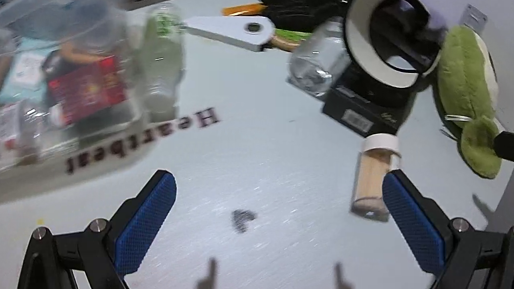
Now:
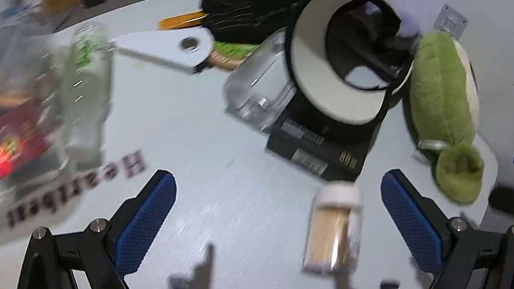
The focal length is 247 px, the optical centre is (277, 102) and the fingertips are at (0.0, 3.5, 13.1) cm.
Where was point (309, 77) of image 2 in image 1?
[360, 51]
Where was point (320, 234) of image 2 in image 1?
[367, 175]
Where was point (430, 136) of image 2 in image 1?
[455, 112]
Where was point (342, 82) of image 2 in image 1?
[383, 62]
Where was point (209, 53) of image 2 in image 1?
[271, 36]
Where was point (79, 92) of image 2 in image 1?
[160, 54]
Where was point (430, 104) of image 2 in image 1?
[453, 83]
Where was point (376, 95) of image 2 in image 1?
[411, 74]
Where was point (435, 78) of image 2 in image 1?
[458, 62]
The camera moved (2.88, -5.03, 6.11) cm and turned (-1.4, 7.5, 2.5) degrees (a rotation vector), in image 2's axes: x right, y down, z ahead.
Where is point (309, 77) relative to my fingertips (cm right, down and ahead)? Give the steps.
Same point in image 1: (360, 51)
Lens distortion: too large to triangulate
Depth ≈ 23.8 cm
Right of the camera = (x - centre x) × depth / focal length = (309 - 277) × 23.8 / 247 = 3.1 cm
Down from the camera = (y - centre y) × depth / focal length = (77 - 102) × 23.8 / 247 = -2.4 cm
From the fingertips = (right, down, depth) - fingertips = (3.1, -2.4, 23.8) - (0.0, 3.5, 13.1) = (3.1, -5.9, 10.7) cm
Would the fingertips close on that exact spot? no
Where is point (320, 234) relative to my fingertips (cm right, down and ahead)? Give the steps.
Same point in image 1: (367, 175)
Lens distortion: too large to triangulate
Depth ≈ 19.3 cm
Right of the camera ≈ 3.7 cm
Down from the camera ≈ 11.7 cm
From the fingertips = (right, down, depth) - fingertips = (3.7, 11.7, 19.3) - (0.0, 3.5, 13.1) = (3.7, 8.2, 6.2) cm
Would the fingertips close on that exact spot? no
